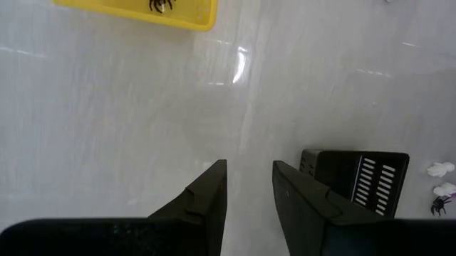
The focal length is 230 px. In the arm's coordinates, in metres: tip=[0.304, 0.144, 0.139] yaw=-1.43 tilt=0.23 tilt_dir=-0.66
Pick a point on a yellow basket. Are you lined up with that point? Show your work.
Yellow basket: pixel (192, 14)
Spot straight below the gripper: (217, 123)
Gap right in the image ≈ -0.022 m
Gap up in the image ≈ 0.105 m
Image right, in the arm's axes = (cos(yaw), sin(yaw)) = (cos(-1.43), sin(-1.43)) = (0.140, -0.990)
Image up, in the arm's axes = (-sin(yaw), cos(yaw)) = (0.990, 0.140)
Move = gap right × image right + gap up × image up = -0.022 × (0.140, -0.990) + 0.105 × (0.990, 0.140) = (0.101, 0.036) m
Goal = tip + move = (0.304, 0.144) + (0.101, 0.036) = (0.405, 0.180) m
Distance to move = √(0.101² + 0.036²) = 0.107 m
Lined up (within 0.02 m)? 0.107 ≥ 0.02, so no
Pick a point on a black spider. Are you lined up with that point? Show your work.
Black spider: pixel (439, 203)
Spot straight below the gripper: (217, 123)
Gap right in the image ≈ 0.334 m
Gap up in the image ≈ -0.134 m
Image right, in the arm's axes = (cos(yaw), sin(yaw)) = (cos(-1.43), sin(-1.43)) = (0.140, -0.990)
Image up, in the arm's axes = (-sin(yaw), cos(yaw)) = (0.990, 0.140)
Move = gap right × image right + gap up × image up = 0.334 × (0.140, -0.990) + (-0.134) × (0.990, 0.140) = (-0.086, -0.349) m
Goal = tip + move = (0.304, 0.144) + (-0.086, -0.349) = (0.218, -0.205) m
Distance to move = √((-0.086)² + (-0.349)²) = 0.359 m
Lined up (within 0.02 m)? 0.359 ≥ 0.02, so no
